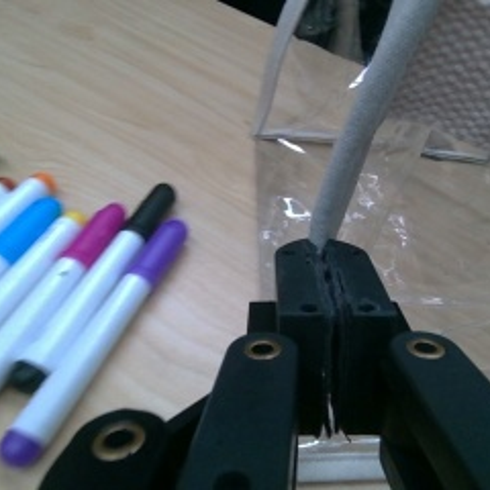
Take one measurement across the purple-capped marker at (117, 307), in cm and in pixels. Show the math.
Real size ≈ 13.2 cm
Endpoints: (8, 465), (179, 220)
Apparent size = √((179 - 8)² + (465 - 220)²) = 299 px
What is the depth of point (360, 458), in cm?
18.7
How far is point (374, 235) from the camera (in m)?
0.28
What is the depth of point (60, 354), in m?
0.18
